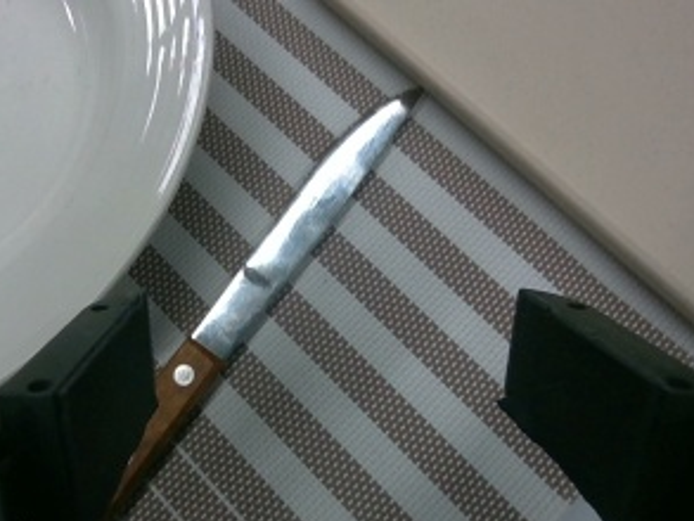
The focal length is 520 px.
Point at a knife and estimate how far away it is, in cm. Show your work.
Pixel: (188, 375)
Opposite edges: (230, 285), (267, 312)
Span in pixels = √((267 − 230)² + (312 − 285)²) = 46 px
Physical span ≈ 1.4 cm
Depth = focal length × physical span / span in pixels = 520 × 1.4 / 46 = 15.8 cm
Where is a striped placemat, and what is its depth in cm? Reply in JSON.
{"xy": [351, 460], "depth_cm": 15.3}
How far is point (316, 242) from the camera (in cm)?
16.8
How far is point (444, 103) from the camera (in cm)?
17.4
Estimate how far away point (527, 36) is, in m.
0.18
